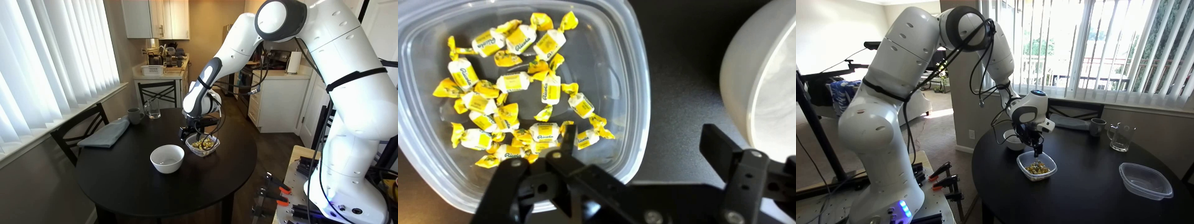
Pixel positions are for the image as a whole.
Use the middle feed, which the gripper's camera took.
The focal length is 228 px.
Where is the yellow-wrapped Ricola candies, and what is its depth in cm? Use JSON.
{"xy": [513, 81], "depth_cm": 18.5}
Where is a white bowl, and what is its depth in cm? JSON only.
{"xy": [743, 71], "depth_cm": 16.4}
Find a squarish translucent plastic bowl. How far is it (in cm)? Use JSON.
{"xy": [640, 90], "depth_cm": 16.8}
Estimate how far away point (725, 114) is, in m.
0.248
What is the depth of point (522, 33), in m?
0.172
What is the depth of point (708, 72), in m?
0.224
